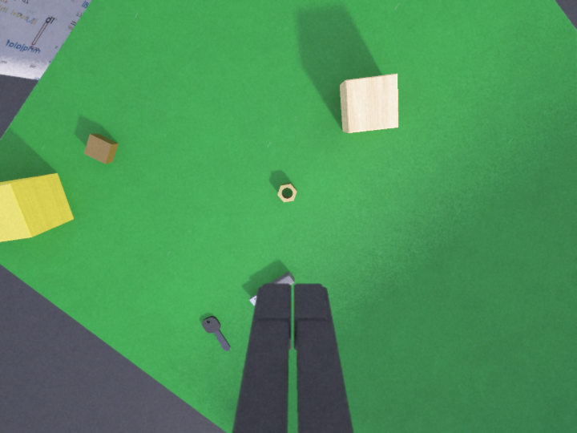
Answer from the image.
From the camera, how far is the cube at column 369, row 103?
0.246 m
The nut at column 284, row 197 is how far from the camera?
0.302 m
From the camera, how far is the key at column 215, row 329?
0.351 m
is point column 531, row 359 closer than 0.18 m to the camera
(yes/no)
no
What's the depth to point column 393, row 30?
0.265 m
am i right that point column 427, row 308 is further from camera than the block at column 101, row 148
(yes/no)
yes
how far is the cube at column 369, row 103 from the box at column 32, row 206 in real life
0.295 m
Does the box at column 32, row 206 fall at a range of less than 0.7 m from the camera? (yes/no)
yes
